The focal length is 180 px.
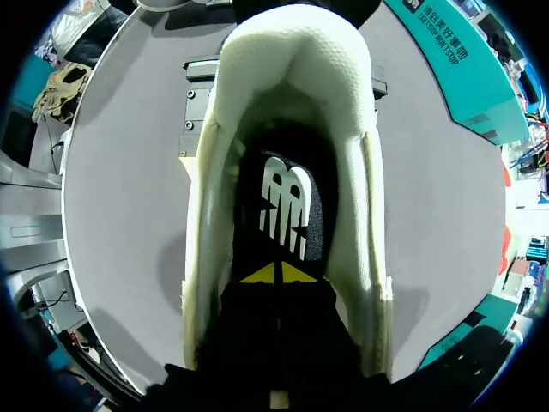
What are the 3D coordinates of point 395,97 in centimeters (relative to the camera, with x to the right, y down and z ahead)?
(14.0, -11.8, 15.6)

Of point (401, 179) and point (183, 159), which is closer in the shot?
point (183, 159)

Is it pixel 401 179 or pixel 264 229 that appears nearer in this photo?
pixel 264 229

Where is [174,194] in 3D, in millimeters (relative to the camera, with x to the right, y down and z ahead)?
(-90, -3, 143)

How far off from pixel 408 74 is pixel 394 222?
0.691 ft

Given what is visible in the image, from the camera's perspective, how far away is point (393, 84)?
6.15 inches

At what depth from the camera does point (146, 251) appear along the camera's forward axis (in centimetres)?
14.0

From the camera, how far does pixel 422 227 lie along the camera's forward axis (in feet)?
0.500

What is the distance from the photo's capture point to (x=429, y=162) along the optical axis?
0.509 feet

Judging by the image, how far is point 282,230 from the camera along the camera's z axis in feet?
0.344

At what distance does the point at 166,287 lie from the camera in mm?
140

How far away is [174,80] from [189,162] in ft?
0.442

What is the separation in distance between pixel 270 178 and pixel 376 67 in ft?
0.344

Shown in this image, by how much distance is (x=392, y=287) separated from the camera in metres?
0.149

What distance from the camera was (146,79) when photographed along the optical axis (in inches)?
5.69

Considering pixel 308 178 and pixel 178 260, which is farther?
pixel 178 260

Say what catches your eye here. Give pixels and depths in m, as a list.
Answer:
- dark insole (282, 207): 0.104 m

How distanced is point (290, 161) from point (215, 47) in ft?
0.586
